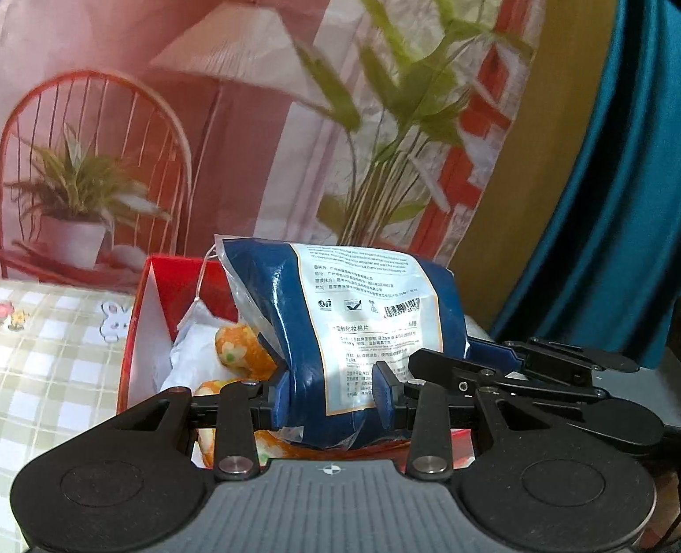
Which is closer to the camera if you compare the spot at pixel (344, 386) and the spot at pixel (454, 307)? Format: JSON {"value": "spot at pixel (344, 386)"}
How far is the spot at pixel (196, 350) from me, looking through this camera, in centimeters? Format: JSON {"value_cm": 28.0}
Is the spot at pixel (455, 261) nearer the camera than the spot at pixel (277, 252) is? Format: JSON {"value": false}
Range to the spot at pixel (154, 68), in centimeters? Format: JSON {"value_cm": 34.8}
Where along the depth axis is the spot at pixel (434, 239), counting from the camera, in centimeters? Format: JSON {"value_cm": 61.6}
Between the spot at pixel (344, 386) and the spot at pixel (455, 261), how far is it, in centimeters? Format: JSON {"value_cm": 57.9}
